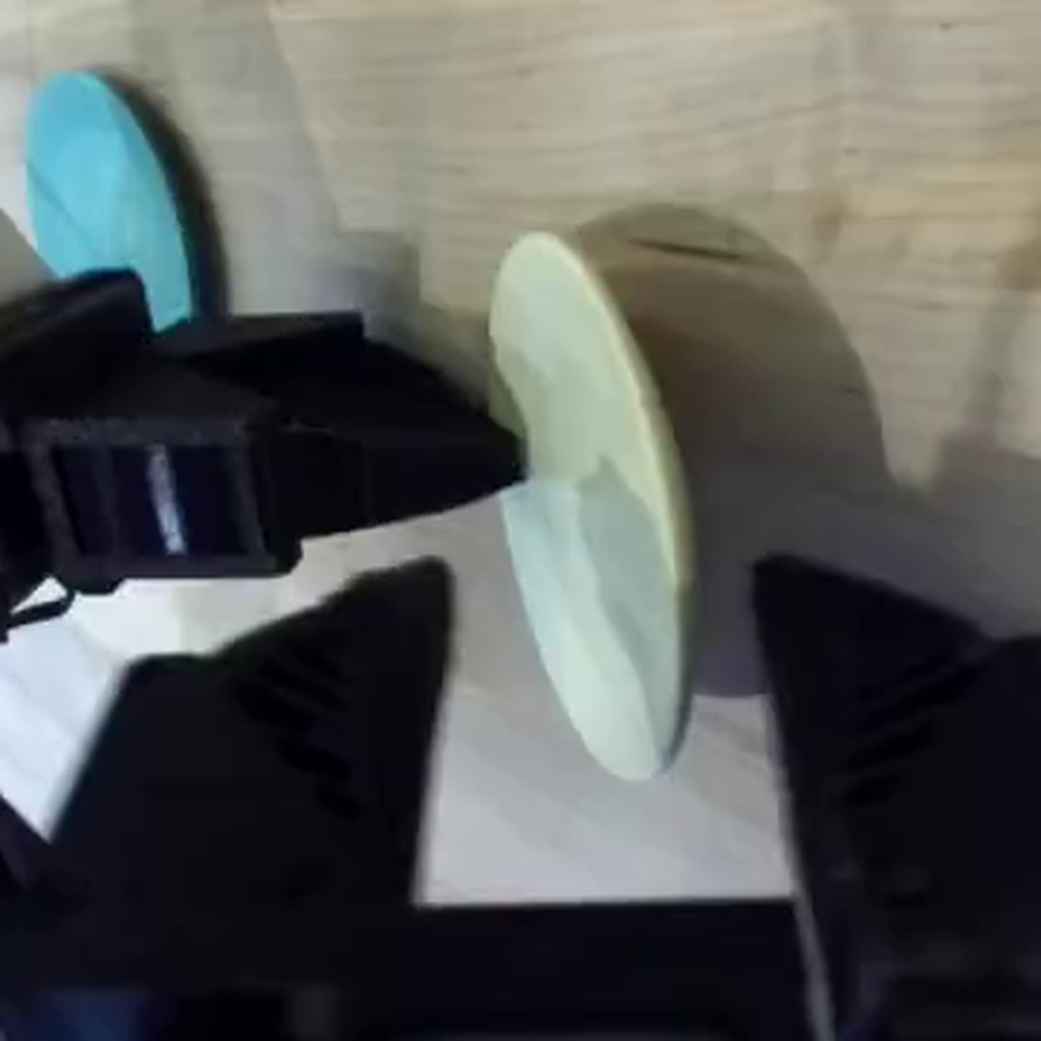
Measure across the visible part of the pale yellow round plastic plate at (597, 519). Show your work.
Actual size ~ 10.8 cm
Edge pixels: (565, 243), (624, 775)
Apparent size = sqrt((624 - 565)**2 + (775 - 243)**2) = 535 px
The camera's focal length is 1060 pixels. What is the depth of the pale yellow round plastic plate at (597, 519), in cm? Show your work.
Depth = focal length * actual size / apparent size = 1060 * 10.8 / 535 = 21.4 cm
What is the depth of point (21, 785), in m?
0.716
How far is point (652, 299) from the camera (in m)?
0.228
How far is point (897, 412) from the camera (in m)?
0.198
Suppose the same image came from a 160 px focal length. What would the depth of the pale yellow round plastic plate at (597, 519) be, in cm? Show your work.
Depth = focal length * actual size / apparent size = 160 * 10.8 / 535 = 3.2 cm
